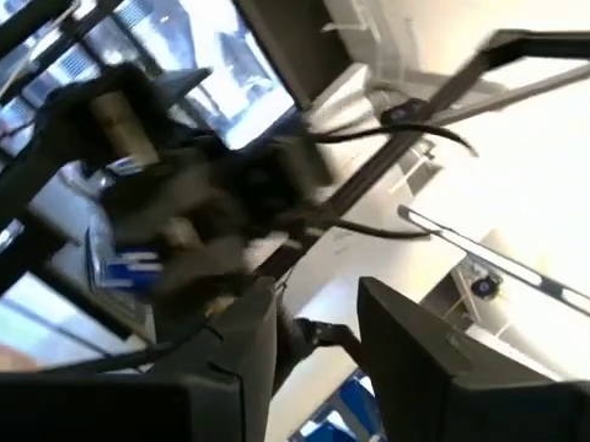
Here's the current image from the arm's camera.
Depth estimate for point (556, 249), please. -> 3063 mm
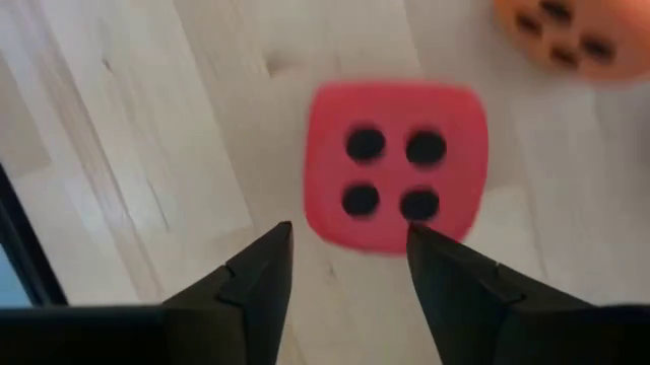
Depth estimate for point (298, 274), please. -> 243 mm
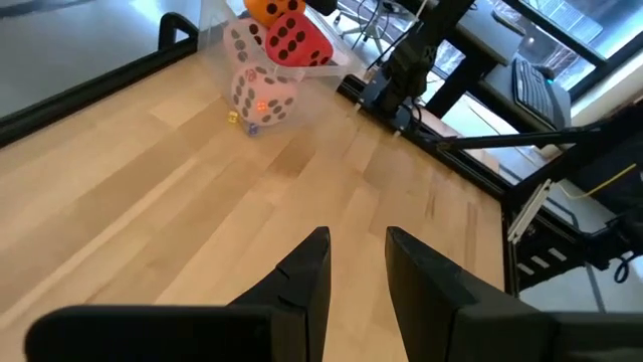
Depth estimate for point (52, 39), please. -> 1581 mm
